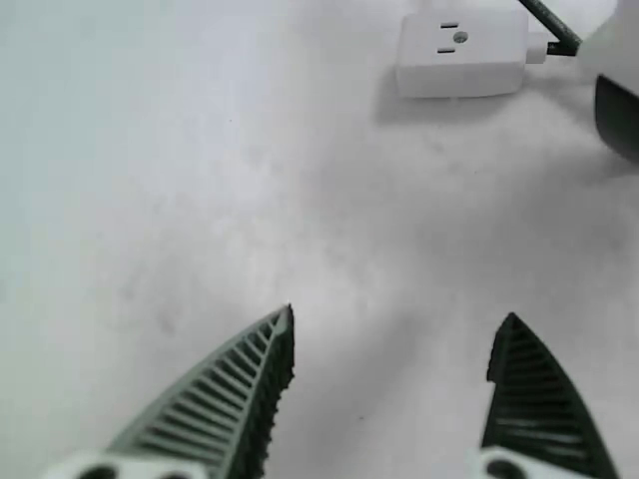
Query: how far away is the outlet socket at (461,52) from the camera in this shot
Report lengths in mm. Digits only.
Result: 174
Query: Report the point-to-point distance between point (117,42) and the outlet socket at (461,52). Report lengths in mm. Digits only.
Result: 209
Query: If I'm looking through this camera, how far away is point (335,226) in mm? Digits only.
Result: 189
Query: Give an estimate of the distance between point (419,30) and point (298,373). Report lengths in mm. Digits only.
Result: 145
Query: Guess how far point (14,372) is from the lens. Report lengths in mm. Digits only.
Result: 213
